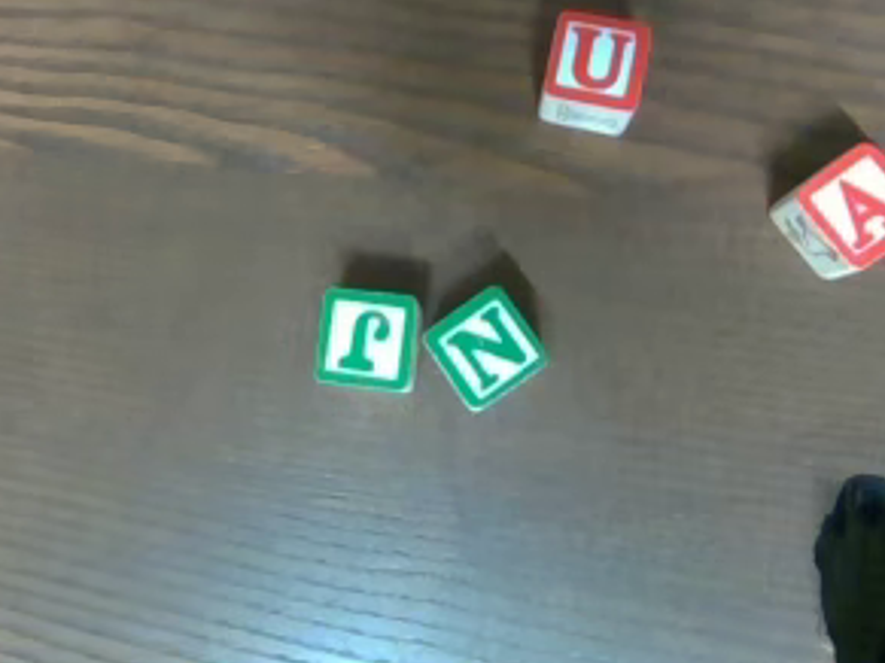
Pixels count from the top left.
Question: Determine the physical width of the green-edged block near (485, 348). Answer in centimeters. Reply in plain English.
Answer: roughly 2.8 cm

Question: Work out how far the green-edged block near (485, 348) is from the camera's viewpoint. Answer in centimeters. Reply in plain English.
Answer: The depth is 30.8 cm.

